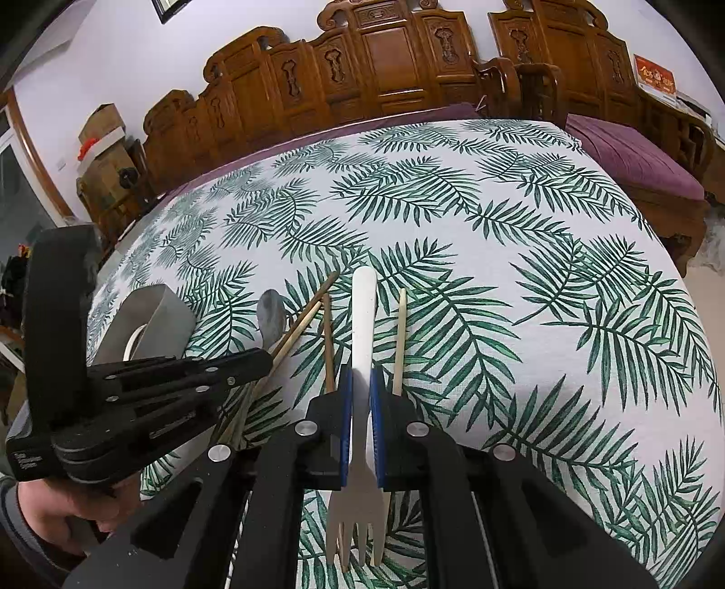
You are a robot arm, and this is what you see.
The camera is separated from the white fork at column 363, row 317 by 5 inches.
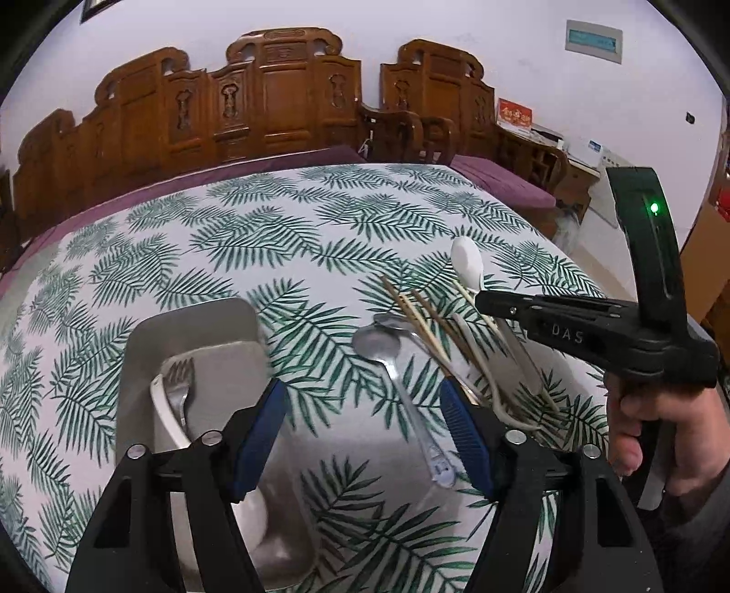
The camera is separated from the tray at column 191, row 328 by 8 inches.
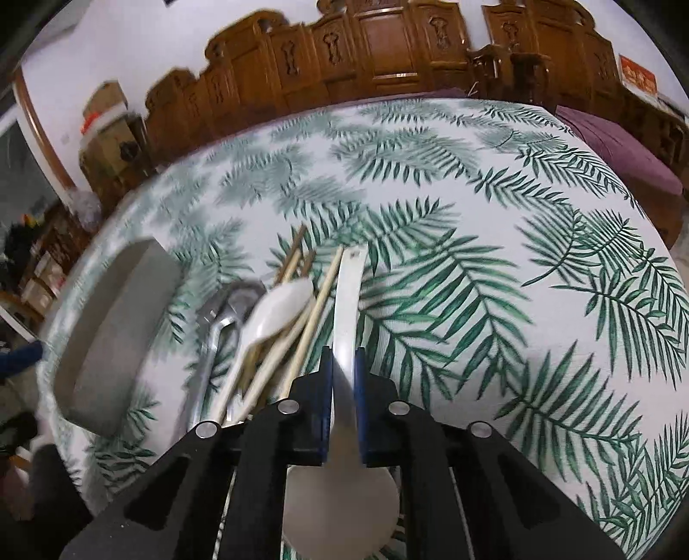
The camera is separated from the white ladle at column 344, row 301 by 5 inches.
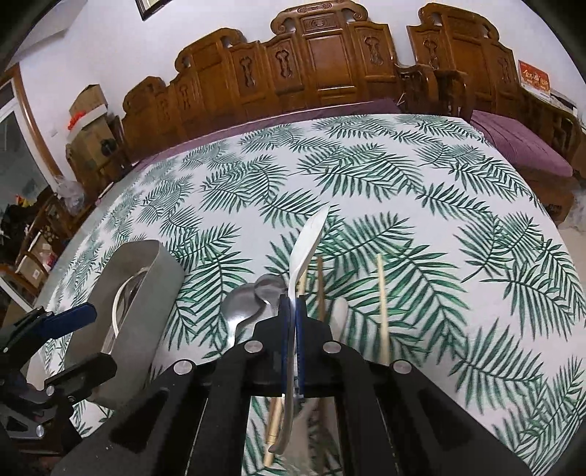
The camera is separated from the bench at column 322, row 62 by 34 inches.
